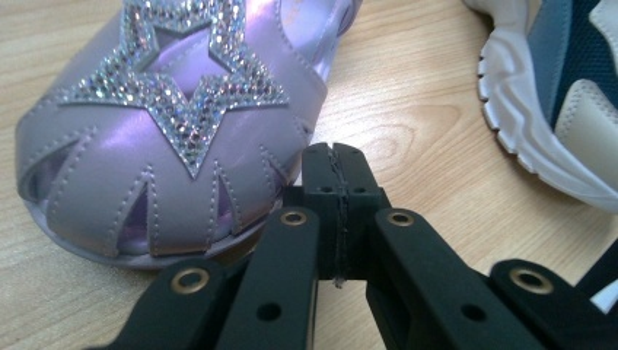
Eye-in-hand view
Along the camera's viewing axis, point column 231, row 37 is 0.087 m out.
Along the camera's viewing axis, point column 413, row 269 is 0.060 m out.
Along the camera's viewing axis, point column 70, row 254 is 0.093 m out.
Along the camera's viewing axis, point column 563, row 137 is 0.143 m out.
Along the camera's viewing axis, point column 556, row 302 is 0.054 m out.
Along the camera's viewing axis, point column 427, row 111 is 0.162 m out.
